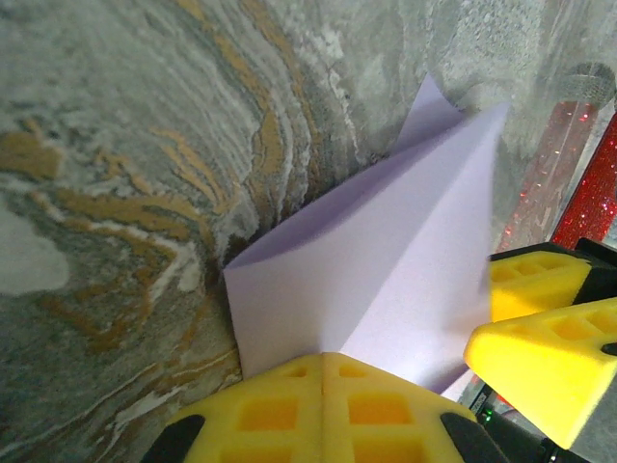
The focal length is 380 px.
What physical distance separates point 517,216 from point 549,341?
12.6 cm

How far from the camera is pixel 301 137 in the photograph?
0.06 meters

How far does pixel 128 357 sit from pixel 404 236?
6.7 centimetres

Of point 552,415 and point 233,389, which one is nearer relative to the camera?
point 233,389

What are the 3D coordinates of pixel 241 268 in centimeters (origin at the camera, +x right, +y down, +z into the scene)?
(-1.2, 0.6, 6.2)

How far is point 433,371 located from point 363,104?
0.337 ft

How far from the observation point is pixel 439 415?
0.06 meters

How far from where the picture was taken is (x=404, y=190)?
8.8cm

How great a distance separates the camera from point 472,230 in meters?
0.12

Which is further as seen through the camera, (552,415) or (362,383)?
(552,415)

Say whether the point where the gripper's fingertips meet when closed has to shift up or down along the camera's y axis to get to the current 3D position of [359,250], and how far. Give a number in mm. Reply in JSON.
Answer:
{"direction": "up", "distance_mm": 31}

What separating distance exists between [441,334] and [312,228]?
0.265 ft

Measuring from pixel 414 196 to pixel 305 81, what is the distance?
0.145 feet

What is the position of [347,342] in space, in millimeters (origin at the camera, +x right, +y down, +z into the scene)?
(8, 27, 93)

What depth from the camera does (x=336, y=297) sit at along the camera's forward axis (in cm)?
8.3

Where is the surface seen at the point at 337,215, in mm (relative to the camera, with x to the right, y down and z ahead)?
(5, -3, 75)

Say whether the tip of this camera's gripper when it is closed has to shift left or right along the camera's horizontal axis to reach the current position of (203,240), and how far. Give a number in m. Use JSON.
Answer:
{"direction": "left", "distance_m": 0.017}

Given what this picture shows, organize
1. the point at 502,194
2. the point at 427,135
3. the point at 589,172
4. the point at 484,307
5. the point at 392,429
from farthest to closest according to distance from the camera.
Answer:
the point at 589,172 > the point at 502,194 > the point at 484,307 > the point at 427,135 > the point at 392,429

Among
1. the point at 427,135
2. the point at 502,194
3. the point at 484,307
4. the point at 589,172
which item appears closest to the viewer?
the point at 427,135

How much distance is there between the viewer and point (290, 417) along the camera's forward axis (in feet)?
0.23

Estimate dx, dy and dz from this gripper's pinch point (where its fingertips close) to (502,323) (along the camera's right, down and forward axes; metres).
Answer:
(0.062, -0.005, 0.032)

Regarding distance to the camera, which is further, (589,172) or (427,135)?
(589,172)

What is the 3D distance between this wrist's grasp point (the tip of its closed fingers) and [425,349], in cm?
4.9

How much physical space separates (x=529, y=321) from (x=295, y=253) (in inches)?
3.81

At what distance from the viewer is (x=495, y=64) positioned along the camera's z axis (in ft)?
0.38

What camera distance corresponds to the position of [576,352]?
0.359ft

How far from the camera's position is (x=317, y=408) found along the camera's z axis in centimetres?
6.5
